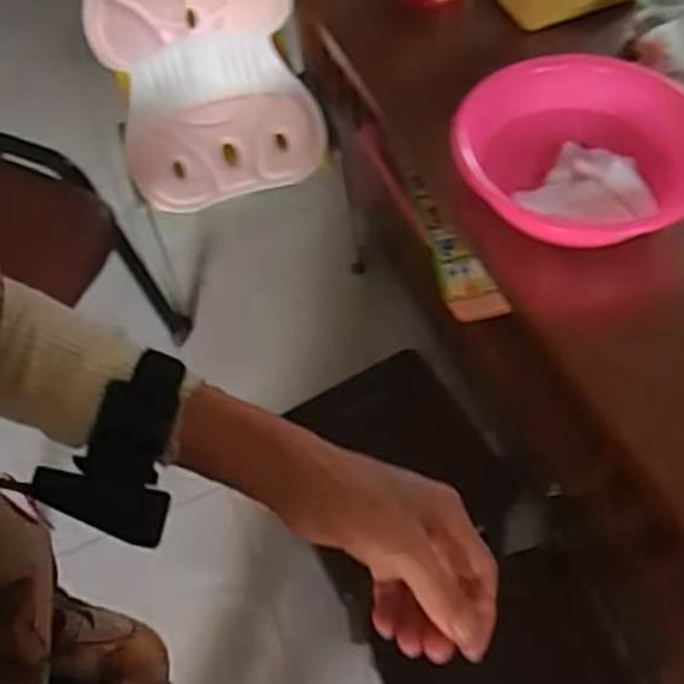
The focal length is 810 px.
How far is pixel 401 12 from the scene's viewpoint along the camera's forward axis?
4.360ft

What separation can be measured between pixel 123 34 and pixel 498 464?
91.3 centimetres

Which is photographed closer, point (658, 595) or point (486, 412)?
point (658, 595)

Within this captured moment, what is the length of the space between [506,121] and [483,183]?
238 millimetres

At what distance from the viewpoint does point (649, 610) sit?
1.008m

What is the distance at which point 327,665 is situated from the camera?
1.265 metres

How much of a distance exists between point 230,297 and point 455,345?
29.30 inches

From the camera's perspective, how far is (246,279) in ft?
5.909

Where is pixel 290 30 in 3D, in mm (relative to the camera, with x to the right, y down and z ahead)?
(-91, -555, 1400)

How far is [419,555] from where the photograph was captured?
1.312ft

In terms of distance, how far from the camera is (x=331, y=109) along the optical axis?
148.4 cm

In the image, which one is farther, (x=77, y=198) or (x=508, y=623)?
(x=77, y=198)

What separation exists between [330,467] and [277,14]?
1158 mm

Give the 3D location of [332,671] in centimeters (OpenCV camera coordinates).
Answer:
(-1.6, 49.2, 126.2)

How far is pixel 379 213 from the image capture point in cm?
163.2

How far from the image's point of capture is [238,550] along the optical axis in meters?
1.305

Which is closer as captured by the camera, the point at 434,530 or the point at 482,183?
the point at 434,530

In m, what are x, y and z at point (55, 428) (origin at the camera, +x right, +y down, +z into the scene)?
(-0.149, 0.045, 0.419)

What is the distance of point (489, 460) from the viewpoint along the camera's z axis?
1.255 metres

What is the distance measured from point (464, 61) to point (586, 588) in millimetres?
868

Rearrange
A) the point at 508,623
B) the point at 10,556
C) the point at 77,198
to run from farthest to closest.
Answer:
the point at 77,198 > the point at 508,623 > the point at 10,556

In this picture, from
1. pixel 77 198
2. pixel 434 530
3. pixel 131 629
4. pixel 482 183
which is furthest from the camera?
pixel 77 198

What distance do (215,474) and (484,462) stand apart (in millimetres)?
885
